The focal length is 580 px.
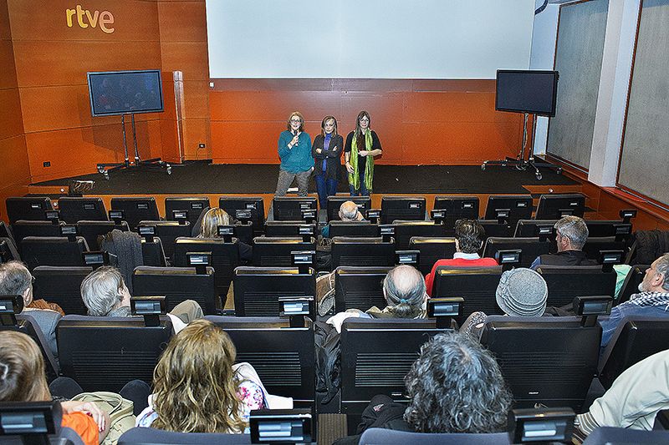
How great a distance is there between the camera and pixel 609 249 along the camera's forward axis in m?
4.59

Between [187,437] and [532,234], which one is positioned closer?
[187,437]

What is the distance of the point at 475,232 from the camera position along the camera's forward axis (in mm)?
4094

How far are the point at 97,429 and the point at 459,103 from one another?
9.03 meters

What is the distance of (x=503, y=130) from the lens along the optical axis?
32.9ft

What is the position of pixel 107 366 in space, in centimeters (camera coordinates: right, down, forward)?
(-98, 62, 248)

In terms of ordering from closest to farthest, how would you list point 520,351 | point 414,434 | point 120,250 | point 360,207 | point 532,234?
point 414,434, point 520,351, point 120,250, point 532,234, point 360,207

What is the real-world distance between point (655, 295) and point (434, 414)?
170 cm

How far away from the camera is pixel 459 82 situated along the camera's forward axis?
387 inches

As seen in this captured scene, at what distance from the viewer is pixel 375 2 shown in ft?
30.9

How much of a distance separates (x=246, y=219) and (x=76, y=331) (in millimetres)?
3281

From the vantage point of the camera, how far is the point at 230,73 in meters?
9.74

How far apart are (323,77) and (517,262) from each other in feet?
22.7

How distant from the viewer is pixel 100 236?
4555 millimetres

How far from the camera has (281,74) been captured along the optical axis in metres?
9.75

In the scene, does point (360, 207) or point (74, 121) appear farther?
point (74, 121)

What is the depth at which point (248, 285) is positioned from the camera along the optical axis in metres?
3.44

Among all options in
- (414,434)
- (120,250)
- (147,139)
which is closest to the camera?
(414,434)

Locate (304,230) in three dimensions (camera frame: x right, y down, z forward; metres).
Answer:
(-0.22, 0.06, 4.34)

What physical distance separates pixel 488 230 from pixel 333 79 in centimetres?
524

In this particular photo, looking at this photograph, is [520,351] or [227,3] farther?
[227,3]

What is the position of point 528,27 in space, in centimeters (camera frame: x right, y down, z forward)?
(321, -323, 952)

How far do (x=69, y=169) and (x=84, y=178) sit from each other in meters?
0.36
